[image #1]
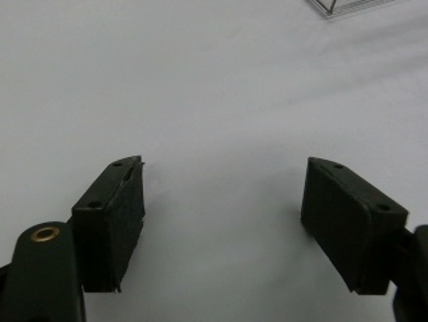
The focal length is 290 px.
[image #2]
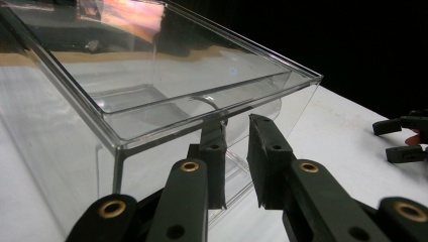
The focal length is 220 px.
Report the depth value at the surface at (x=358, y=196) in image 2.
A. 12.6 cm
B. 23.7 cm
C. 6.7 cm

B

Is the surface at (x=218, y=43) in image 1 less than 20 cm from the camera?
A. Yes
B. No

A

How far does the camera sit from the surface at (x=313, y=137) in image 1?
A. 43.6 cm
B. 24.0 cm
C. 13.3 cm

C

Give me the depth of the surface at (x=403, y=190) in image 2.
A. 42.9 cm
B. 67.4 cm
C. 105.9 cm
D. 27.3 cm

D

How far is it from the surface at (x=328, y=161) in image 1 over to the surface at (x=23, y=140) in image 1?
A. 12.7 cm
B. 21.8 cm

A

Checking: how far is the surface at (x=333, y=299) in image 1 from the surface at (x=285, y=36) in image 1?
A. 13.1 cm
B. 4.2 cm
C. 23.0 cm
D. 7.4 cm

A

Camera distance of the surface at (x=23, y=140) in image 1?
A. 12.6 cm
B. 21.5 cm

A

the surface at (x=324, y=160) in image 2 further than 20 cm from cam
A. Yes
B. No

A

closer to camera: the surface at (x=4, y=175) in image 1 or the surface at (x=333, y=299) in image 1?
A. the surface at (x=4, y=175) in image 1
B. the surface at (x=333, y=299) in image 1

B

